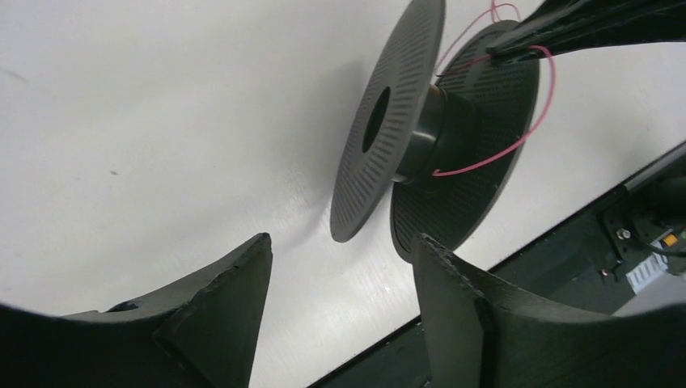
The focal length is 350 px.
the black two-flanged spool @ (429, 127) left or right of hand = right
lateral correction for the black perforated spool @ (444, 213) = 65 mm right
forward reach from the jaw tips to the black perforated spool @ (444, 213) = 60 mm
